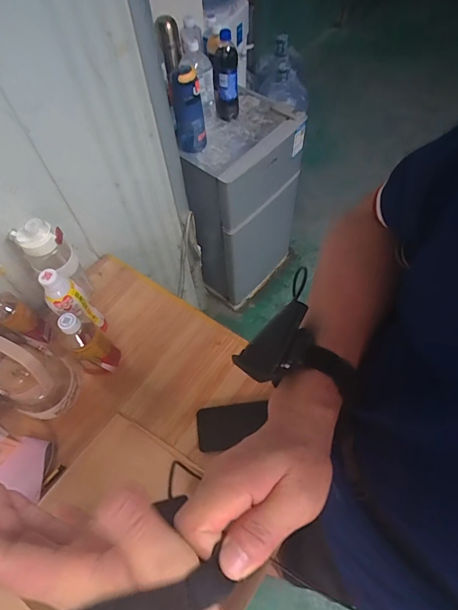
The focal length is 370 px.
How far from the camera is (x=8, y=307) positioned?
26.91 inches

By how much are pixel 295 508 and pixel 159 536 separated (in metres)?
0.09

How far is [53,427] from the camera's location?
2.372ft

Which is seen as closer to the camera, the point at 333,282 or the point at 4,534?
the point at 4,534

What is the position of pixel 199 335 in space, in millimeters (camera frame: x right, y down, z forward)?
(-63, 65, 791)

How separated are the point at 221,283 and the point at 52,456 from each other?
3.296 feet

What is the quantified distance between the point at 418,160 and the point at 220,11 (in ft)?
4.30

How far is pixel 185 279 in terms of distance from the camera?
1268 millimetres

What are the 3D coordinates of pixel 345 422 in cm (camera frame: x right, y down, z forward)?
(10.8, 11.0, 34.6)

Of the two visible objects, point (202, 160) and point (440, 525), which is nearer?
point (440, 525)

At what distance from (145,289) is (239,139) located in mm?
571

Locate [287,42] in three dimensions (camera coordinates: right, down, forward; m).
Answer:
(0.290, -1.299, 1.841)

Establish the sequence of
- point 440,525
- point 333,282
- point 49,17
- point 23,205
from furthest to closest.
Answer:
point 23,205, point 49,17, point 333,282, point 440,525

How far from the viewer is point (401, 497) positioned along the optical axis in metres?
0.29

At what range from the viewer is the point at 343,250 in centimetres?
36.2

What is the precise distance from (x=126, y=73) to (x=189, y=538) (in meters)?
0.76

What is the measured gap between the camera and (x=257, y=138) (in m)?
1.10

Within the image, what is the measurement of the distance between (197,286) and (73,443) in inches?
30.21

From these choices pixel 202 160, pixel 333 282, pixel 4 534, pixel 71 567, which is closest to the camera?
pixel 71 567

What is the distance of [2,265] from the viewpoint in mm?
705

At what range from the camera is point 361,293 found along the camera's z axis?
0.35m

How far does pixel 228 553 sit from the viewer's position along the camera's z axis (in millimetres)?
222

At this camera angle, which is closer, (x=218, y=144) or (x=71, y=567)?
(x=71, y=567)
